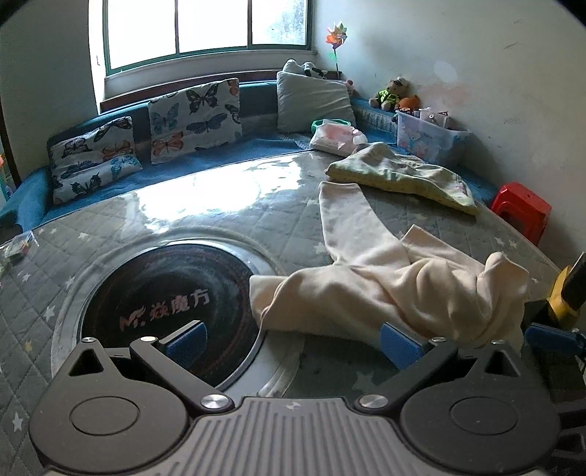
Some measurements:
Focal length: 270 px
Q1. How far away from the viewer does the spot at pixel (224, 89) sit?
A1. 1.487 meters

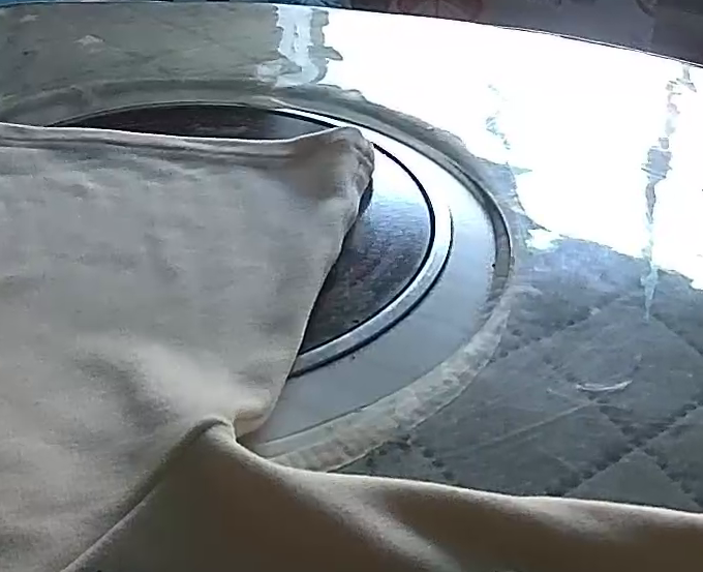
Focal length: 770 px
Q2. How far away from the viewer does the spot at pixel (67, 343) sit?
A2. 0.234 meters

